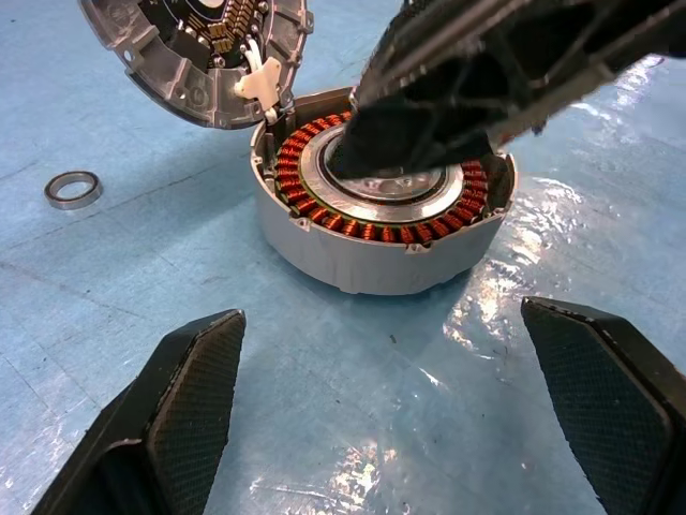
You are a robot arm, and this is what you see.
**Question:** I want to know how far pixel (x=164, y=408) is from the camera.
**Answer:** The range from the camera to pixel (x=164, y=408) is 6.4 cm.

**Question:** nearer the camera? pixel (x=135, y=157) or pixel (x=89, y=259)
**Answer:** Between pixel (x=135, y=157) and pixel (x=89, y=259), the lens is nearest to pixel (x=89, y=259).

**Question:** Which of pixel (x=210, y=364) or pixel (x=250, y=239) is the shorter distance from the camera?
**Answer:** Between pixel (x=210, y=364) and pixel (x=250, y=239), the one more in the foreground is pixel (x=210, y=364).

**Question:** Which is nearer in depth, pixel (x=611, y=461) or pixel (x=476, y=192)?
**Answer:** The nearer to the camera, of pixel (x=611, y=461) and pixel (x=476, y=192), is pixel (x=611, y=461).

